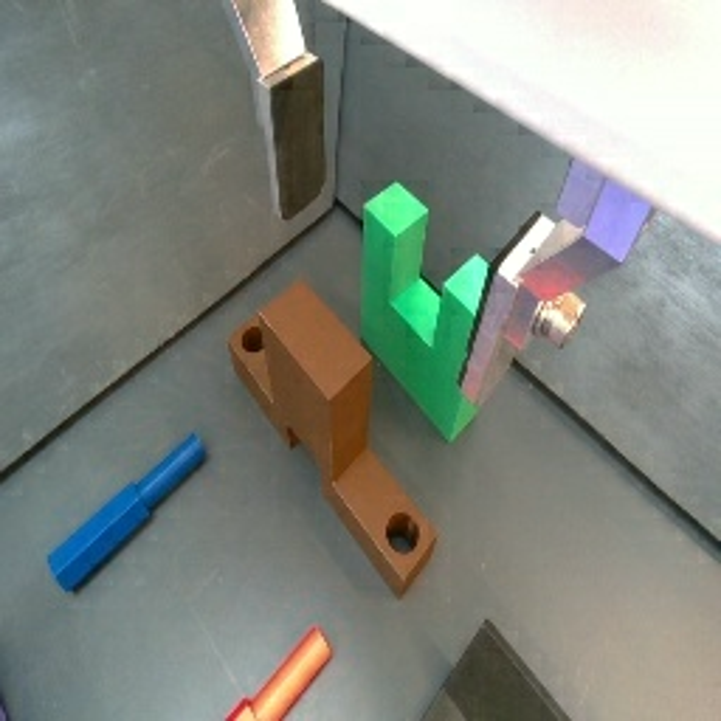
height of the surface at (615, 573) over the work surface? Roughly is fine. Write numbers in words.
zero centimetres

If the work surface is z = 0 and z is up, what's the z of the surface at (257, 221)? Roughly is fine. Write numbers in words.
three centimetres

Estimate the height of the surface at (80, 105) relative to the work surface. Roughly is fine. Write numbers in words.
eleven centimetres

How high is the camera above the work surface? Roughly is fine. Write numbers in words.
twenty-eight centimetres

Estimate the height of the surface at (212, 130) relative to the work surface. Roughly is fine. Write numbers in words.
eight centimetres

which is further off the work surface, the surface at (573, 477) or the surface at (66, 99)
the surface at (66, 99)

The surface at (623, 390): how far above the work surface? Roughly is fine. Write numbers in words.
three centimetres

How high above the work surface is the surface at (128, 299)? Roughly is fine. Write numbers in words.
three centimetres

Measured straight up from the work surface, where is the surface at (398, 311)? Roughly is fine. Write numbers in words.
five centimetres

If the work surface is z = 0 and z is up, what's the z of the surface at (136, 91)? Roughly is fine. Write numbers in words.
eleven centimetres

